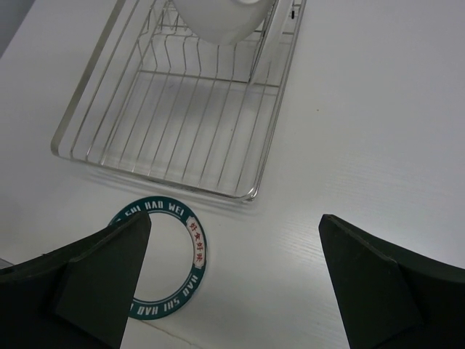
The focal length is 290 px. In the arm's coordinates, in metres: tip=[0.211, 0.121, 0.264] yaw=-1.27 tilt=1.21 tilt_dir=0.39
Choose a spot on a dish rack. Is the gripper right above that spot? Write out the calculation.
Dish rack: pixel (165, 110)
Spot straight below the gripper: (278, 258)
Gap right in the picture ≈ -0.188 m
Gap up in the picture ≈ 0.259 m
Picture right, in the arm's axes = (cos(yaw), sin(yaw)) = (cos(-1.27), sin(-1.27)) = (0.296, -0.955)
Picture up, in the arm's axes = (-sin(yaw), cos(yaw)) = (0.955, 0.296)
Move = gap right × picture right + gap up × picture up = -0.188 × (0.296, -0.955) + 0.259 × (0.955, 0.296) = (0.192, 0.256) m
New position = tip + move = (0.211, 0.121) + (0.192, 0.256) = (0.403, 0.377) m
Length of the move = √(0.192² + 0.256²) = 0.320 m
Lined up (within 0.02 m)? 0.320 ≥ 0.02, so no
